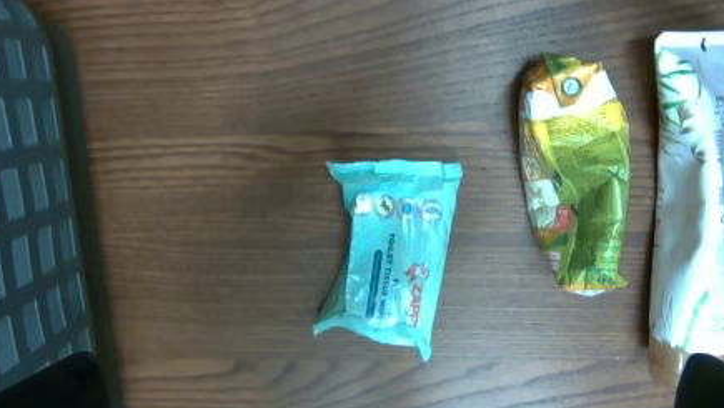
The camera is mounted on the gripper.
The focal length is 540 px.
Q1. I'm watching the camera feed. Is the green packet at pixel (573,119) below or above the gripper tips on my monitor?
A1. The green packet at pixel (573,119) appears above the gripper tips in the photo.

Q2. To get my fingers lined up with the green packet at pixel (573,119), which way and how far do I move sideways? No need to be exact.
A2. 10 centimetres right, roughly.

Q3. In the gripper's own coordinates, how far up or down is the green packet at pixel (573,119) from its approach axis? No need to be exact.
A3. The gripper's vertical error to the green packet at pixel (573,119), expressed in its own frame, is 2 centimetres down.

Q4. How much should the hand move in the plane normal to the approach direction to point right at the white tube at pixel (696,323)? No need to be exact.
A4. To line the gripper up with the white tube at pixel (696,323) in its own frame, it should move 18 centimetres right and 13 centimetres down.

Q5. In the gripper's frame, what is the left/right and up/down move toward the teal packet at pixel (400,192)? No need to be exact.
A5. The in-plane displacement from the gripper axis to the teal packet at pixel (400,192) amounts to 1 centimetre right and 8 centimetres down.

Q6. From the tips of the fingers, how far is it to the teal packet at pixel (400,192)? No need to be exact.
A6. I'd put it at 25 centimetres.

